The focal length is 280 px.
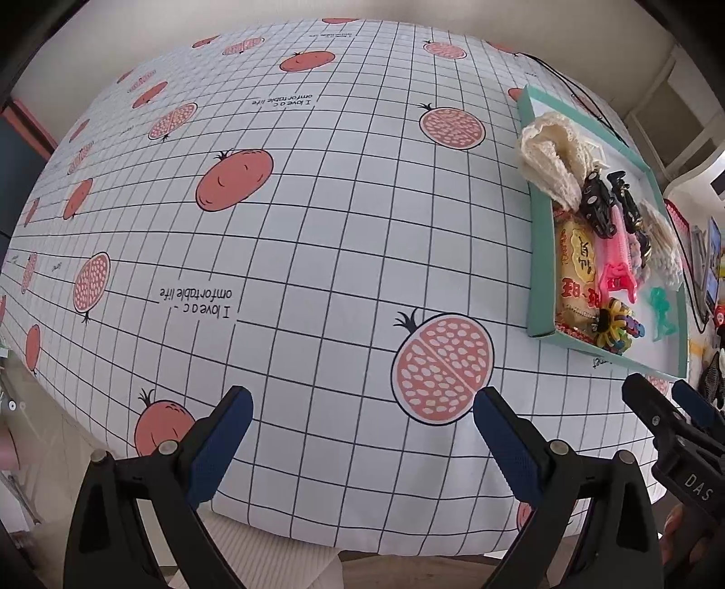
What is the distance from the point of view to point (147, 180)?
200 mm

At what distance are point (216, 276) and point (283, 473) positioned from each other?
138 millimetres

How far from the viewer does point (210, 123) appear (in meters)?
0.215

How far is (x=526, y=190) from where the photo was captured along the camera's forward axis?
0.194m

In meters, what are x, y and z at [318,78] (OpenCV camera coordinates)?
(-0.049, -0.263, 0.229)

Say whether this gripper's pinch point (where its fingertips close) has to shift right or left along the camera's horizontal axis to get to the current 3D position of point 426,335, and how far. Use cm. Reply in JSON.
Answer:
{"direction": "right", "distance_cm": 4.0}

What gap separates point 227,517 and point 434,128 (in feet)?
1.169

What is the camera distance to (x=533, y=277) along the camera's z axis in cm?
17.1

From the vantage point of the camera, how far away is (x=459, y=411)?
0.156 metres

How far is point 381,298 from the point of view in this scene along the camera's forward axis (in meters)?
0.172

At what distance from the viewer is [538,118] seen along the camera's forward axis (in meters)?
0.147

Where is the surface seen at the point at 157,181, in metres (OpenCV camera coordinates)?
(-0.203, -0.129, 0.198)

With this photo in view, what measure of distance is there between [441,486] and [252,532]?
133 mm

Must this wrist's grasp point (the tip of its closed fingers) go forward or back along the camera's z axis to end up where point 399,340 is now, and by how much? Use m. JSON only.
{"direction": "forward", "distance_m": 0.036}

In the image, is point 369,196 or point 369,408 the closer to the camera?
point 369,408

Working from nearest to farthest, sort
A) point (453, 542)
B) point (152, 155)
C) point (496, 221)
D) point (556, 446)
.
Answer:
point (556, 446)
point (453, 542)
point (496, 221)
point (152, 155)

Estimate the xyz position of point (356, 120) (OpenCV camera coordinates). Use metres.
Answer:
(-0.005, -0.173, 0.209)

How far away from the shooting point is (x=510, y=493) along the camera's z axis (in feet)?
0.463

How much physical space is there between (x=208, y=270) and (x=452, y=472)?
21.4cm

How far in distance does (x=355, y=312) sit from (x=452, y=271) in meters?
0.070

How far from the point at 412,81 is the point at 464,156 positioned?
0.130m

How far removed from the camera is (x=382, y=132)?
0.205m

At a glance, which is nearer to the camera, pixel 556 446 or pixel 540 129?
pixel 556 446

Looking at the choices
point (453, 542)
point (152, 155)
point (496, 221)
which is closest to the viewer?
point (453, 542)

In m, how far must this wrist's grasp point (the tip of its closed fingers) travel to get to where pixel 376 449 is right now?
0.053

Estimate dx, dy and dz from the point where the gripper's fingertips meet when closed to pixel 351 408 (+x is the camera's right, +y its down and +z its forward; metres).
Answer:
(-0.006, 0.022, 0.027)

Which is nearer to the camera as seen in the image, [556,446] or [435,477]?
[556,446]
